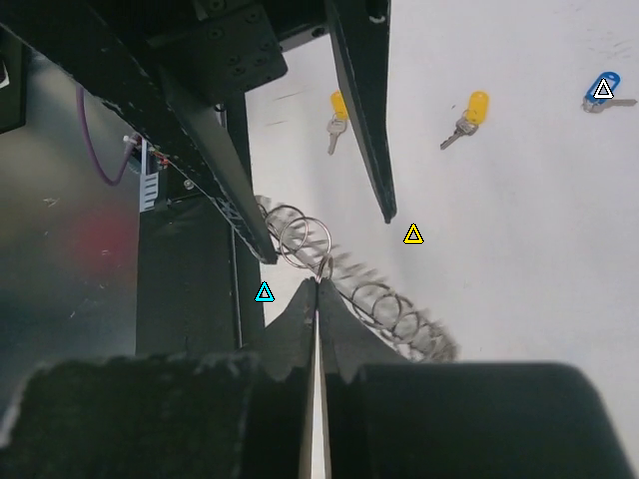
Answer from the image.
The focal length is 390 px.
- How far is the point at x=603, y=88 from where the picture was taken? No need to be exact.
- Approximately 45 centimetres.
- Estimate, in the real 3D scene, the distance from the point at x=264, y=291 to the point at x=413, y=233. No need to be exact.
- 19 centimetres or so.
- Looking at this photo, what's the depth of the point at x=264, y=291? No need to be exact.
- 46 centimetres.
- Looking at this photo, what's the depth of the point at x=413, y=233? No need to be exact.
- Estimated at 44 centimetres.
